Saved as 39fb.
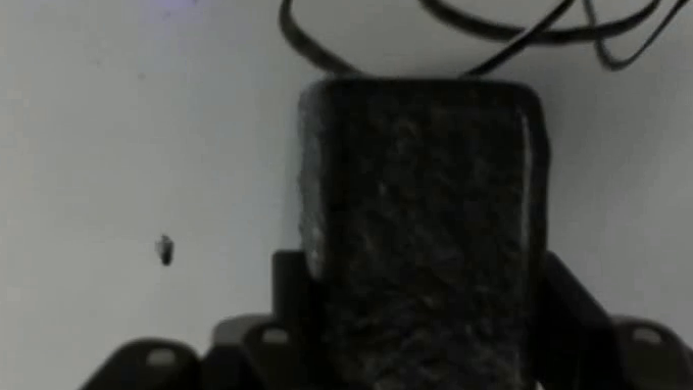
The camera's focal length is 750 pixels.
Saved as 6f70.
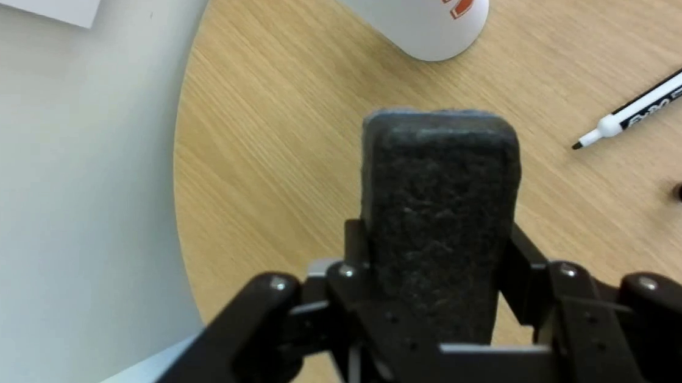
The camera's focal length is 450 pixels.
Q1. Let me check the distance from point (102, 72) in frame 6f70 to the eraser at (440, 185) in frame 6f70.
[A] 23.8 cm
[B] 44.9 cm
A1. B

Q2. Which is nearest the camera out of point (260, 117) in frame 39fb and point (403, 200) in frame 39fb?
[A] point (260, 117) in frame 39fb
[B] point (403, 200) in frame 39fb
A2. B

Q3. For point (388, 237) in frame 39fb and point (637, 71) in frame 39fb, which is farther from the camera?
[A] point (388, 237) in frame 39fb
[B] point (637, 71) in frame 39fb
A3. B

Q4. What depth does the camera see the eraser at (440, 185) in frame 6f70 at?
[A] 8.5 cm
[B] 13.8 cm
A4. B

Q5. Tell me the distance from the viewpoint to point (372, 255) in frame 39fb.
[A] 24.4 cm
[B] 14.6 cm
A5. B

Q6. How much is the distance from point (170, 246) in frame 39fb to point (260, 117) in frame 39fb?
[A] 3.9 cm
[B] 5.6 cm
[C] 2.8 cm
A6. A

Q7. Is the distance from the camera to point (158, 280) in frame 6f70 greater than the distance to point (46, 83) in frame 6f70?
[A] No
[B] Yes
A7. B

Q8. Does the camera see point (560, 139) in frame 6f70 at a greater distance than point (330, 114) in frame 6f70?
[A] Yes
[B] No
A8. B

